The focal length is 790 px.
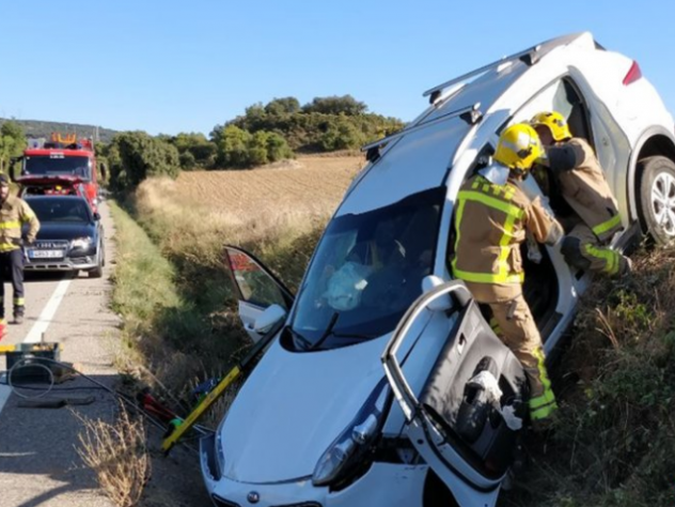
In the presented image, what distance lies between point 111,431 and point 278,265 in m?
7.58

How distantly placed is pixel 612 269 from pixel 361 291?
1.77m

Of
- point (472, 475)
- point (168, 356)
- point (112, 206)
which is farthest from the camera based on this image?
point (112, 206)

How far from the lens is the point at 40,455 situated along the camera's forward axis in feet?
18.8

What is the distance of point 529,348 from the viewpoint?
4.87m

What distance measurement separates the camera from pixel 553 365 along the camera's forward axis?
5.61 m

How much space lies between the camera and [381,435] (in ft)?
13.7

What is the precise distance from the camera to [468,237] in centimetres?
497

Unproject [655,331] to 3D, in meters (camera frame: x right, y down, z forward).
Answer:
(2.02, 0.49, 4.96)

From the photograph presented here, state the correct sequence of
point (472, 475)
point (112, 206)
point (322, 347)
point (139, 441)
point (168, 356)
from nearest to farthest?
point (472, 475), point (322, 347), point (139, 441), point (168, 356), point (112, 206)

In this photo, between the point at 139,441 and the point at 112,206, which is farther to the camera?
the point at 112,206

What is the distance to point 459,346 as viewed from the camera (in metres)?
4.16

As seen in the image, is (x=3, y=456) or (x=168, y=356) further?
(x=168, y=356)

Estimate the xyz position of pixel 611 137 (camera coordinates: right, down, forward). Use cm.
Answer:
(215, -91, 613)

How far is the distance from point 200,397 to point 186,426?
0.86 metres

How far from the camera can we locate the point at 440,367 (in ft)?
13.3

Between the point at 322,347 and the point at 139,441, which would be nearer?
the point at 322,347

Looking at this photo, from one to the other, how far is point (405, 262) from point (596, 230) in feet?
4.91

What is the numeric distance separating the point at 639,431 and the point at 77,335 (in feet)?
23.3

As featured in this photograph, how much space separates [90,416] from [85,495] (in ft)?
5.55

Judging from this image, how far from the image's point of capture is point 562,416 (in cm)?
478

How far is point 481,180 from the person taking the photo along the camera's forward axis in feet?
16.6

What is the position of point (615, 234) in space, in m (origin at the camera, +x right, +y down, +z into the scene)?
(2.07, -0.14, 5.82)
